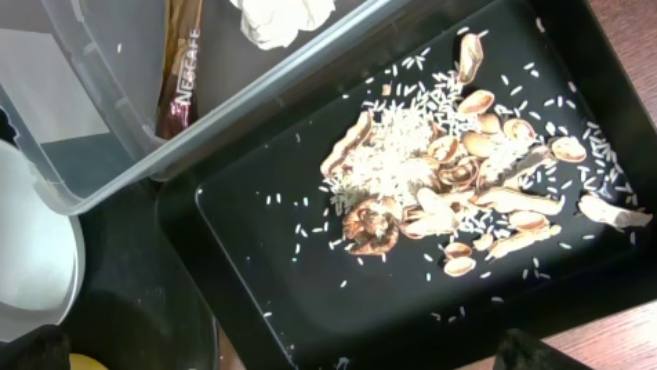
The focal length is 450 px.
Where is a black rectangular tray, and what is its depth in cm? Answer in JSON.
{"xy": [345, 327], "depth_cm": 32.3}
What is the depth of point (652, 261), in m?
0.25
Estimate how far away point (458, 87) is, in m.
0.27
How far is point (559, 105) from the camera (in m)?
0.26
